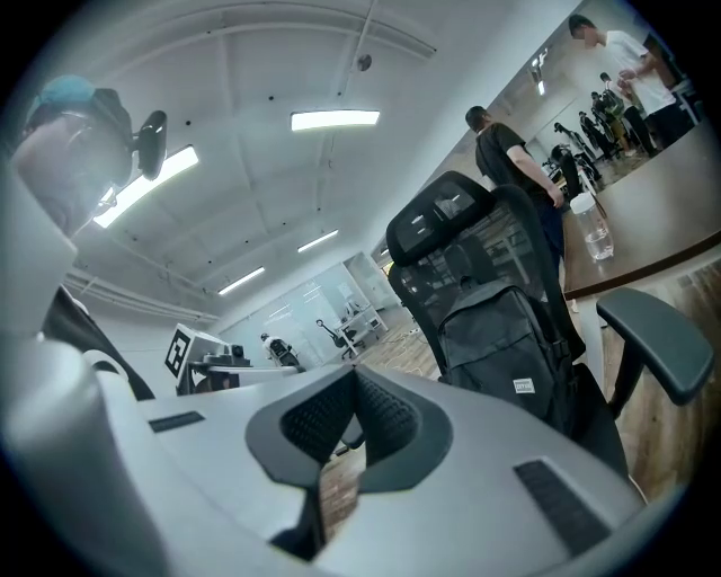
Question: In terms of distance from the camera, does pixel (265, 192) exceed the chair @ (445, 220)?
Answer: Yes.

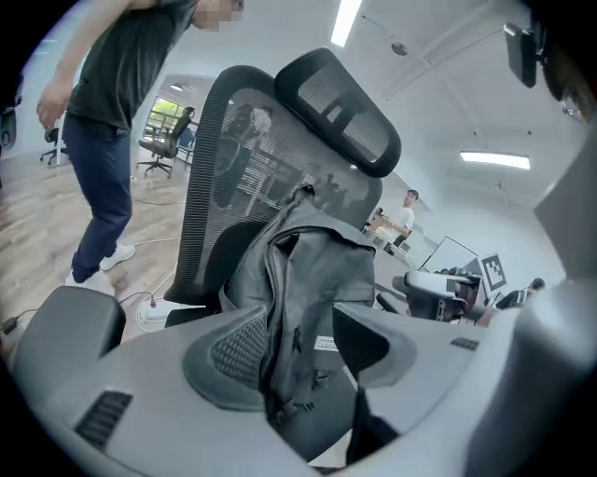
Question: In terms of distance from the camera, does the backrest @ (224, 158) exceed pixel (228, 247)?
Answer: No.

